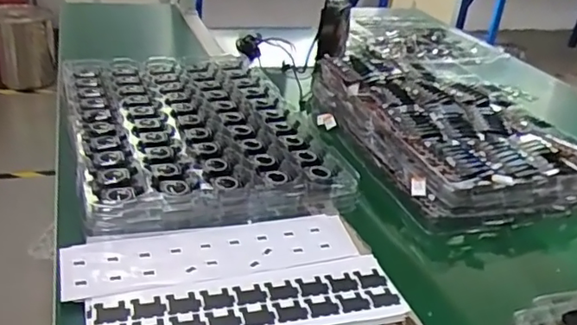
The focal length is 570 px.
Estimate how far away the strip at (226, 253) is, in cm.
62.4
